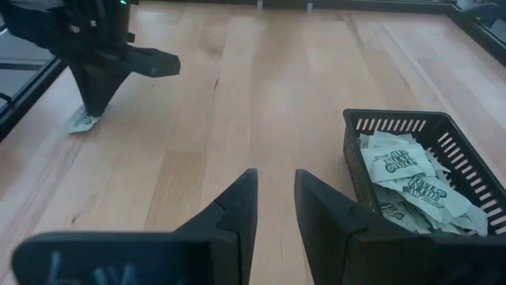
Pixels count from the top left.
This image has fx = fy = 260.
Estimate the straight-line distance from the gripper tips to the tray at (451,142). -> I estimate 237 mm.
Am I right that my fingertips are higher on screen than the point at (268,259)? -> Yes.
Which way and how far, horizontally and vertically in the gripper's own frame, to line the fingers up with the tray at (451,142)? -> Shift 187 mm right and 34 mm down.
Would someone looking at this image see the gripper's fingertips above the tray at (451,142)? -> No.
